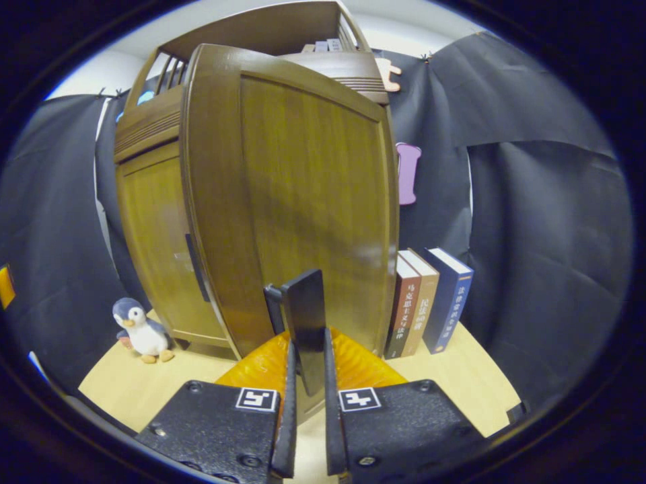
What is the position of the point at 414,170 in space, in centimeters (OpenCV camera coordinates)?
(41.4, -36.7, 85.9)

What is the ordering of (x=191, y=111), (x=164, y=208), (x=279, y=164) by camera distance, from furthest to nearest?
(x=164, y=208) > (x=279, y=164) > (x=191, y=111)

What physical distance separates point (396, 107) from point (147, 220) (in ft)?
3.460

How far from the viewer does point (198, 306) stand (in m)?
0.393

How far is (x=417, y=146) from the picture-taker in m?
0.829

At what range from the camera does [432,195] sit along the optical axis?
0.897 metres

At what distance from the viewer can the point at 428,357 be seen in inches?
17.72

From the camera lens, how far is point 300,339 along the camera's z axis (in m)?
0.112

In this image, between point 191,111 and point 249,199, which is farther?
point 249,199

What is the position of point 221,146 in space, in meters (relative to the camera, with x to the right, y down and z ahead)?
(-0.058, -0.063, 0.103)

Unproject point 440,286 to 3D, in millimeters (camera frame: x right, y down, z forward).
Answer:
(276, 114, 439)

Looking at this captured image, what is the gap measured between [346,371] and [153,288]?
1.676 ft

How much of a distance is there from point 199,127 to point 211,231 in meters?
0.069

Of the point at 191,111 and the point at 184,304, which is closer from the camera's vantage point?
the point at 191,111

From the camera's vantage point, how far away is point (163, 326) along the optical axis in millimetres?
426

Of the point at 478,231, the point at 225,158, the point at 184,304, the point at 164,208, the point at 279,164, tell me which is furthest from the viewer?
the point at 478,231

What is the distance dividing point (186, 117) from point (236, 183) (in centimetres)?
5.8

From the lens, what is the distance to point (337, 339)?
0.121 metres

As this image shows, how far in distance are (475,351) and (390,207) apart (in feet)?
1.755

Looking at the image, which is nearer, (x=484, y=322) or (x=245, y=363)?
(x=245, y=363)

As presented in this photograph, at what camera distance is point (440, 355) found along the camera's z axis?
0.444 metres

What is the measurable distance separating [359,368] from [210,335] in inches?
19.25

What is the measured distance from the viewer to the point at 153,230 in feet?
1.082
